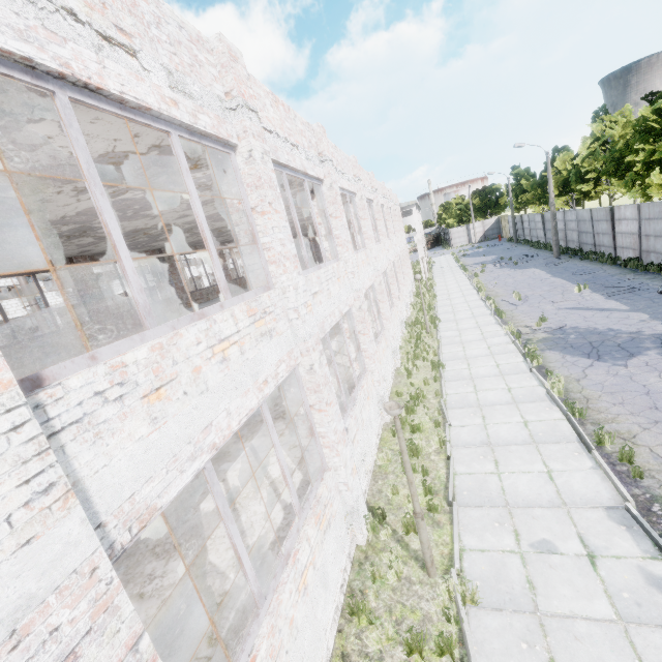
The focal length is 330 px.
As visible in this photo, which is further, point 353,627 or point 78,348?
point 78,348

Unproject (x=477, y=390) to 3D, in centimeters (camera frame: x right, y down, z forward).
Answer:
(498, 202, 1126)

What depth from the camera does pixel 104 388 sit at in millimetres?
2477

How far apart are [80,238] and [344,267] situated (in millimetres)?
7813

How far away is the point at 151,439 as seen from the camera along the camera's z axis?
2.77m

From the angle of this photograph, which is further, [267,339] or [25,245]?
[25,245]

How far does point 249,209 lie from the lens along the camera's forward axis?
5191mm

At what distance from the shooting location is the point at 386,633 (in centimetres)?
492

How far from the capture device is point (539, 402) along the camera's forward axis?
9.75 metres

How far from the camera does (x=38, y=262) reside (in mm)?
11453

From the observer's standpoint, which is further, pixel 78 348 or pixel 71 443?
pixel 78 348

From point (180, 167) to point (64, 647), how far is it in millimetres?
4234

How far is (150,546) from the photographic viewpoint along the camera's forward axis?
6.46 m

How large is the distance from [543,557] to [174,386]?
651cm

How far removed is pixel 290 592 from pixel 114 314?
13.5 m

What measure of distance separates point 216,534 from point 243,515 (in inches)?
22.1

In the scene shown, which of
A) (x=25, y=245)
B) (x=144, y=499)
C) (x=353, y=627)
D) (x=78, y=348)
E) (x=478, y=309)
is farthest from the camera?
(x=478, y=309)

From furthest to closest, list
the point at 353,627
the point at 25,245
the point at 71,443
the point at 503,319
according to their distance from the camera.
the point at 503,319
the point at 25,245
the point at 353,627
the point at 71,443

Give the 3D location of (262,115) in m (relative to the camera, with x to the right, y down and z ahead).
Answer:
(-1.23, -3.87, 5.93)

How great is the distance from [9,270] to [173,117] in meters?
11.0

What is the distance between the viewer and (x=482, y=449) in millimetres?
8477

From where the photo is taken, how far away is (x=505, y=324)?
661 inches

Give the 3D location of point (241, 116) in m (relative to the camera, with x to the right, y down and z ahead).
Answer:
(-1.31, -3.14, 4.84)
